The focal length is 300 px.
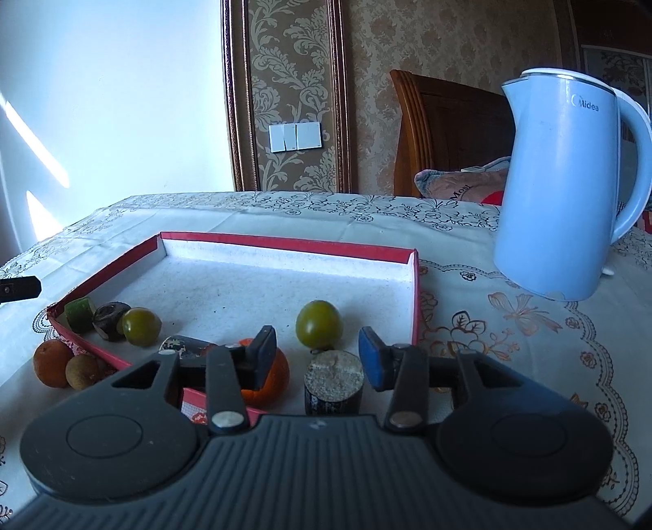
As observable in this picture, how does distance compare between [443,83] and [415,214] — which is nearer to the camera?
[415,214]

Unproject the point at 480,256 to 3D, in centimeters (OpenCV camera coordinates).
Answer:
(20.0, -0.1, 33.3)

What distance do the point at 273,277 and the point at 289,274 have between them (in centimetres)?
1.7

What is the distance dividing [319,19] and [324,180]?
59.1 cm

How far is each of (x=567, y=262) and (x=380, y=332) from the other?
210 millimetres

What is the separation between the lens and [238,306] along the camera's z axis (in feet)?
0.885

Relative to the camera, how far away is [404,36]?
0.983 meters

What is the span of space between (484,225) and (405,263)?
0.229 m

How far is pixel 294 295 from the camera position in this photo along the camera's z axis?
27.8 cm

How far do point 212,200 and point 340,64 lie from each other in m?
0.683

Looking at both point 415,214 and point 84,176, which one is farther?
point 84,176

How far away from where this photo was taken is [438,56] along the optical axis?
1076mm

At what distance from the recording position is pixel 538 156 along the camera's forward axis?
0.229 m

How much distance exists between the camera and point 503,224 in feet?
0.979

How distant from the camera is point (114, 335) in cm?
21.8

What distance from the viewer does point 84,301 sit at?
0.230 m

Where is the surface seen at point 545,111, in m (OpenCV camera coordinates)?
(0.220, -0.141, 0.205)

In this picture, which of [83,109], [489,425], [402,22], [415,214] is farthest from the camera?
[402,22]

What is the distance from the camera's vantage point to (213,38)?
2.398ft

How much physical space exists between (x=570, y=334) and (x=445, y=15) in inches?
59.77

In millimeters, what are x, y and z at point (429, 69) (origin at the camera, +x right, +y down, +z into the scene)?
(499, -832, 1088)

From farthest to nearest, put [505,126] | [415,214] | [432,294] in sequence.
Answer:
[505,126]
[415,214]
[432,294]

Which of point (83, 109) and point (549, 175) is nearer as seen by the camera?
point (549, 175)
